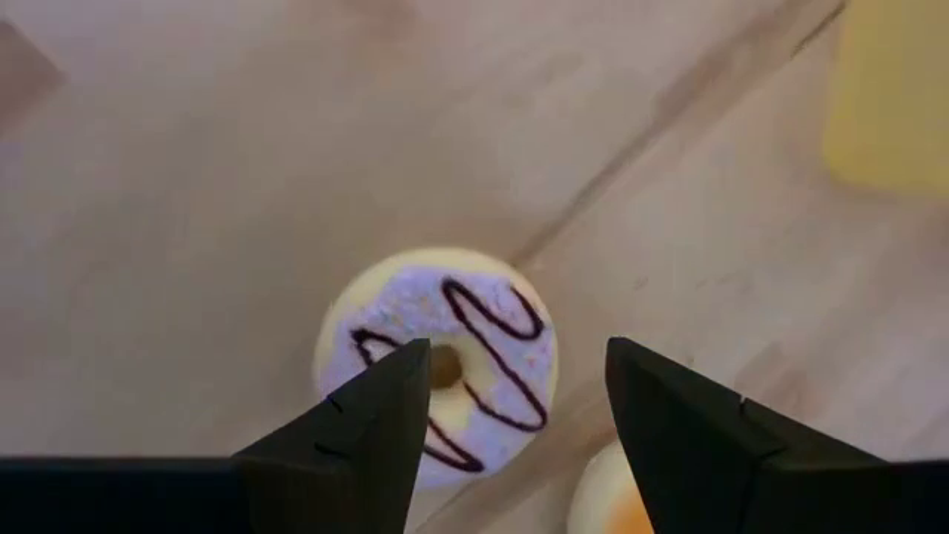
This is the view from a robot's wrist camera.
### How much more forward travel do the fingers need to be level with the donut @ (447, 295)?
Approx. 0.037 m

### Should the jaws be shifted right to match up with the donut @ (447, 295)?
No

